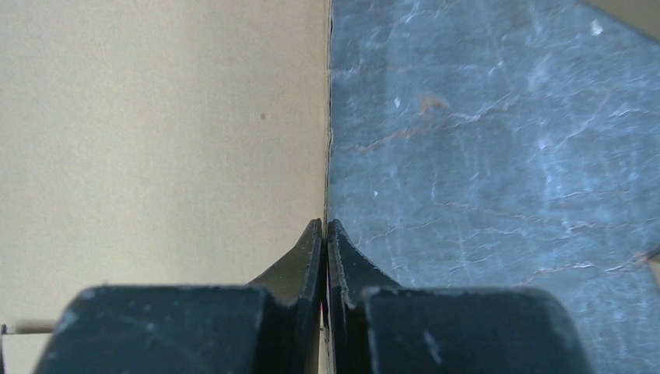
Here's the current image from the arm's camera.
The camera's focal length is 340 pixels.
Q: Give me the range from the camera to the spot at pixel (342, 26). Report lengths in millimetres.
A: 204
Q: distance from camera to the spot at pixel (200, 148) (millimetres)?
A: 192
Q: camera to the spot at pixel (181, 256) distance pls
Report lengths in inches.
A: 7.6
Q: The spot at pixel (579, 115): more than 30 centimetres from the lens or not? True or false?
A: false
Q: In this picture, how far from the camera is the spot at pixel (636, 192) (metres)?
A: 0.226
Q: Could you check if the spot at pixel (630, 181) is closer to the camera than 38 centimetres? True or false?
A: true
